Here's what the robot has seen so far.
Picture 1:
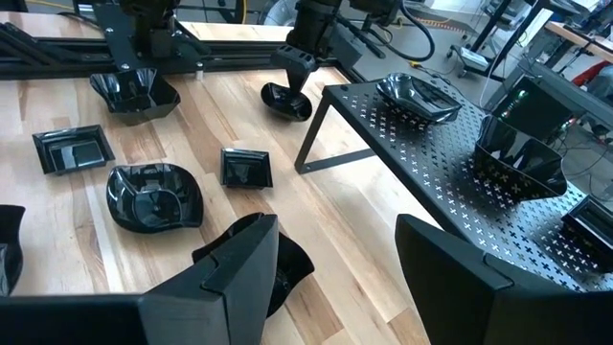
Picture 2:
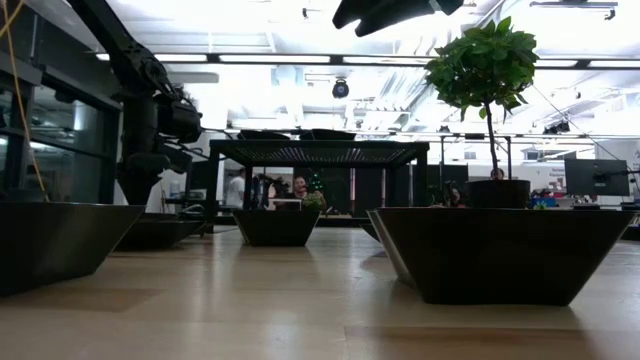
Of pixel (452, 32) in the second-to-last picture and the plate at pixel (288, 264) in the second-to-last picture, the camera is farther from pixel (452, 32) in the second-to-last picture.
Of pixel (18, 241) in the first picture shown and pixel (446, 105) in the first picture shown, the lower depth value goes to pixel (18, 241) in the first picture shown.
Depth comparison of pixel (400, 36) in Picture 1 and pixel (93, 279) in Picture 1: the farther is pixel (400, 36) in Picture 1.
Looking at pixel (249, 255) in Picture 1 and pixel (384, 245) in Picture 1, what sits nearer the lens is pixel (249, 255) in Picture 1.
